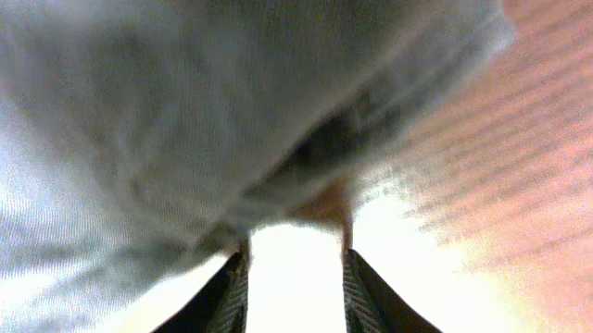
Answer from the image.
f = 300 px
Q1. What depth would a depth sensor at the camera report for pixel (107, 215) (mm)? A rough figure will do.
A1. Estimated at 92 mm.

Q2. How far into the scene is pixel (573, 128), counting from the camera (mm)? A rough figure will do.
A2. About 80 mm.

Q3. Not the pixel distance, the real one: how far is pixel (313, 170) from pixel (573, 128) (mm)? A rough figure will do.
A3. Looks like 71 mm.

Q4. How far back from the lens is pixel (147, 156) (mm)? A rough figure will do.
A4. 84 mm or so.

Q5. depth check: pixel (50, 241) vs pixel (285, 61), which is farther
A5. Pixel (50, 241), it's more distant.

Q6. Estimate depth: pixel (332, 149). (in mm) A rough figure will do.
A6. It's roughly 81 mm from the lens.

Q7. Depth to pixel (313, 170), please. (in mm) A rough figure will do.
A7. Looks like 84 mm.

